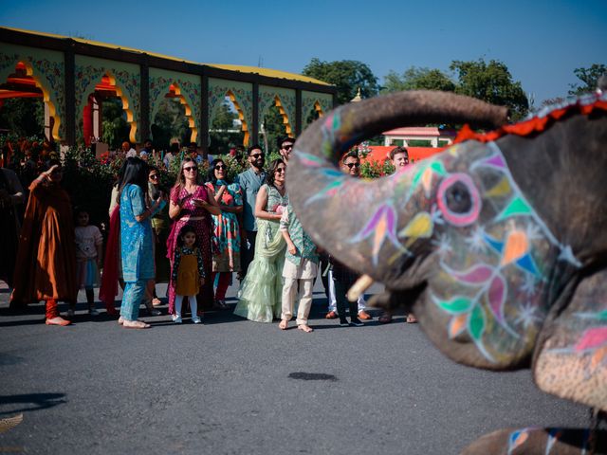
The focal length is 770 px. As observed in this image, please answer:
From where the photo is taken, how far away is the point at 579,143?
2201 millimetres

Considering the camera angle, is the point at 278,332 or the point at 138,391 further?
the point at 278,332

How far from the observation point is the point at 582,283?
2.22 m

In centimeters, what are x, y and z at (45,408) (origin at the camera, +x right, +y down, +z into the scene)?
(-182, 127, 543)

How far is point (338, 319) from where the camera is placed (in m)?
9.10

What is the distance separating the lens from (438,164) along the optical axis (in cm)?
233

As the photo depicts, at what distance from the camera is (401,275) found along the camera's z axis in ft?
7.63

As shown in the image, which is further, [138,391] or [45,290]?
[45,290]

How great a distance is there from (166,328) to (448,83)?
4713 centimetres

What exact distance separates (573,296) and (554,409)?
12.3 feet

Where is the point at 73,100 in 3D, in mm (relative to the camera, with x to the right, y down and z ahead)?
(-5027, -2767, 16828)

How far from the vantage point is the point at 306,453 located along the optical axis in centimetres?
462

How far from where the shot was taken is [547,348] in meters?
2.22

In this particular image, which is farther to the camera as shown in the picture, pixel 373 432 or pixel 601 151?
pixel 373 432

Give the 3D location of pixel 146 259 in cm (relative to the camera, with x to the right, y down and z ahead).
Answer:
(-169, 34, 827)

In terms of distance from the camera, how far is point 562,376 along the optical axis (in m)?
2.19

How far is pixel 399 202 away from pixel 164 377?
4359mm

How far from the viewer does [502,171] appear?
226 cm

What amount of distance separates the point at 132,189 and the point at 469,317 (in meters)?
6.35

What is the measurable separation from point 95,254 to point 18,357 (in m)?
2.44

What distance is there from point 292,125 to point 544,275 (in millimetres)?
23312

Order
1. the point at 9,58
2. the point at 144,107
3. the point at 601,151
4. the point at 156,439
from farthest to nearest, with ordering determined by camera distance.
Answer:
the point at 144,107 → the point at 9,58 → the point at 156,439 → the point at 601,151

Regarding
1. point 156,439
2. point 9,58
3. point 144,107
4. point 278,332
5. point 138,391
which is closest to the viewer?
point 156,439
